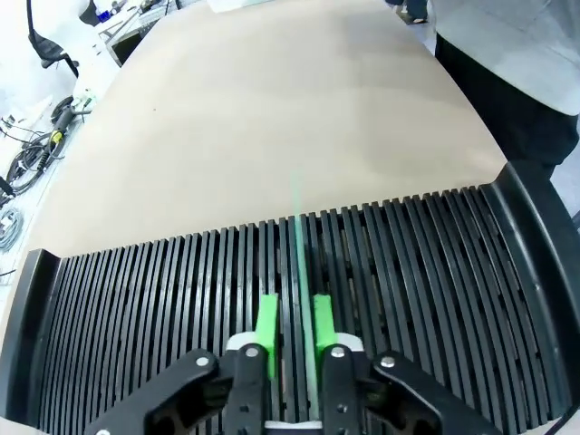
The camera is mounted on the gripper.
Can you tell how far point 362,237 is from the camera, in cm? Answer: 22.2 cm or so.
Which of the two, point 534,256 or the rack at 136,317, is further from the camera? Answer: Probably the rack at 136,317.
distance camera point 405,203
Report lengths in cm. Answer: It's about 22.8 cm away.
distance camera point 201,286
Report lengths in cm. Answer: About 22.9 cm.
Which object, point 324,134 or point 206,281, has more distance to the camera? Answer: Point 324,134 lies farther out.
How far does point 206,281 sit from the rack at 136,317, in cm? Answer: I'd say 6.5 cm.
